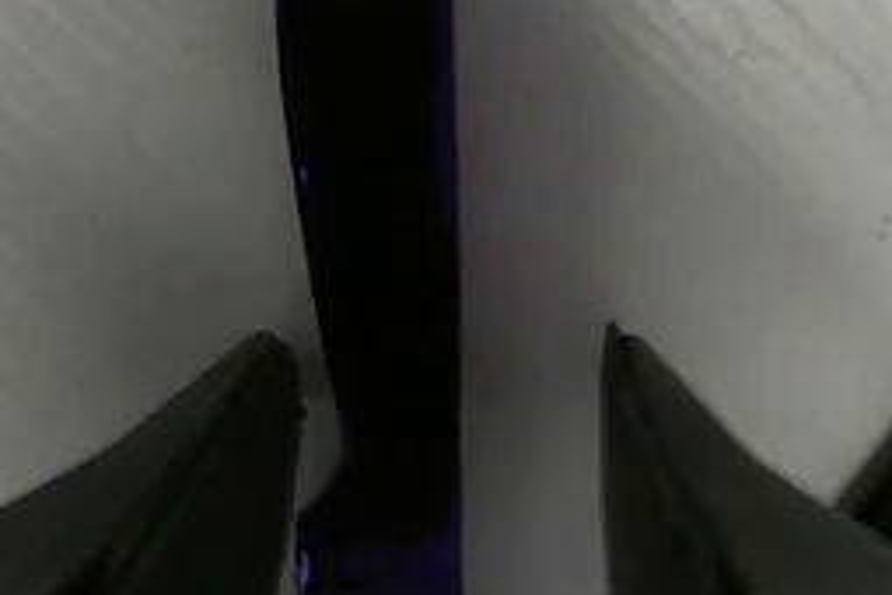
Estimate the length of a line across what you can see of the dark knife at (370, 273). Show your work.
True size ≈ 1.5 cm
Edge pixels: (310, 276), (456, 271)
Apparent size = sqrt((456 - 310)^2 + (276 - 271)^2) = 146 px
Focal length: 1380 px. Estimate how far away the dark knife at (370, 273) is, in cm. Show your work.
Depth = focal length * true size / apparent size = 1380 * 1.5 / 146 = 14.2 cm
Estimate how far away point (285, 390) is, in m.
0.132
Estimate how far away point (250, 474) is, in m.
0.116
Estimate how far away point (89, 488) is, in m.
0.097
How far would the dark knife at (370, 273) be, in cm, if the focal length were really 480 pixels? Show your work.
Depth = focal length * true size / apparent size = 480 * 1.5 / 146 = 4.9 cm
